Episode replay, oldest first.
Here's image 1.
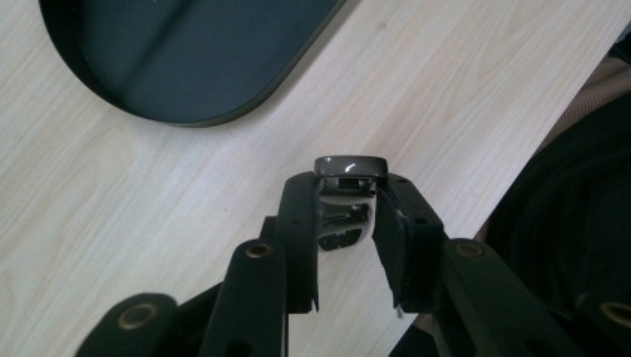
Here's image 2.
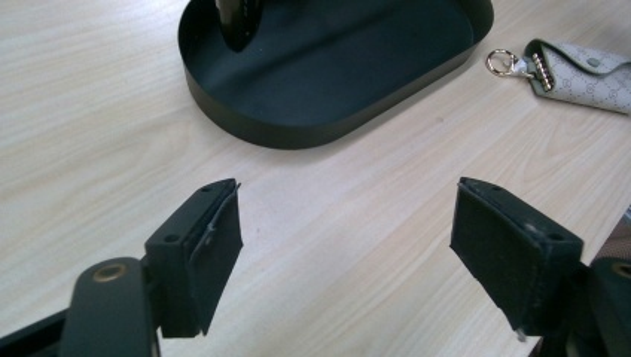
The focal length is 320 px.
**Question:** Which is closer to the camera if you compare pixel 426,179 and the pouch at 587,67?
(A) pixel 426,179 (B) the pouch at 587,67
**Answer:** A

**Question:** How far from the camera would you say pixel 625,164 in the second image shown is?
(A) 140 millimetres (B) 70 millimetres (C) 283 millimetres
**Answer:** C

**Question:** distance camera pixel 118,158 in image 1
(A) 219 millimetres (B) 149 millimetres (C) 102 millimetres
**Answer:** A

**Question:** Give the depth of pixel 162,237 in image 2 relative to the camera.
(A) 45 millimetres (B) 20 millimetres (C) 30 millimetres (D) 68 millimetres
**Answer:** D

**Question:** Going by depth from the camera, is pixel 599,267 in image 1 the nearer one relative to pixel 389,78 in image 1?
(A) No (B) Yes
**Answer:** A

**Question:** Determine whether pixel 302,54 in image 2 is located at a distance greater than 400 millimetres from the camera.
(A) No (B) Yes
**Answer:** A

